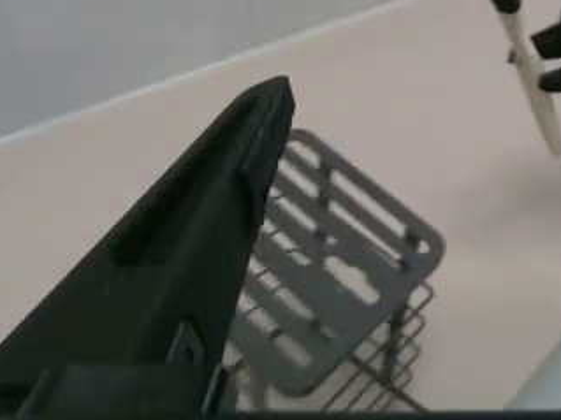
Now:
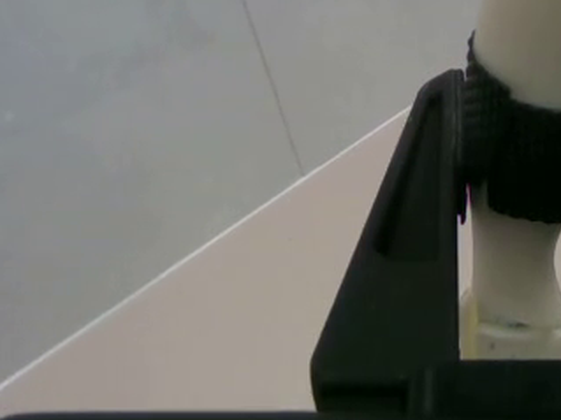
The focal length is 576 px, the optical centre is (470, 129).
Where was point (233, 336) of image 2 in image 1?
[174, 160]
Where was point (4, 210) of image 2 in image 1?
out of view
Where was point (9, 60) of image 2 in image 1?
out of view
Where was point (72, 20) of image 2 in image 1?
out of view
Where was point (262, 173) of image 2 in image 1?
[220, 37]
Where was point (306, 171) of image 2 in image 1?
[258, 47]
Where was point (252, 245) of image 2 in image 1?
[200, 95]
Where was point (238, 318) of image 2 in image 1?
[180, 148]
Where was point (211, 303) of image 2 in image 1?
[158, 132]
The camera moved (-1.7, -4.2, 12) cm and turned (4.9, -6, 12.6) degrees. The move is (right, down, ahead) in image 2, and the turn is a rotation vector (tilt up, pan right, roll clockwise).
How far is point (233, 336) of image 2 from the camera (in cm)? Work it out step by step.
Match in image 1: (174, 160)
Lens distortion: small
Without the rotation = (174, 160) rotated by (-4.9, 6, -12.6) degrees = (261, 262)
Shift in y = 262 − 336 = -74 px
Pixels from centre = 262 − 129 = 133 px
Depth = (focal length × move down − pixels from centre × move ahead) / shift = (576 × (-4.2) − 133 × 12) / (-74) = (-2419.2 − 1596) / (-74) = -4015.2 / (-74) = 54.3 cm
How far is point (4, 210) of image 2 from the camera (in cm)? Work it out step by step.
Match in image 1: out of view, so can't triangulate
Depth ≈ 48.7 cm
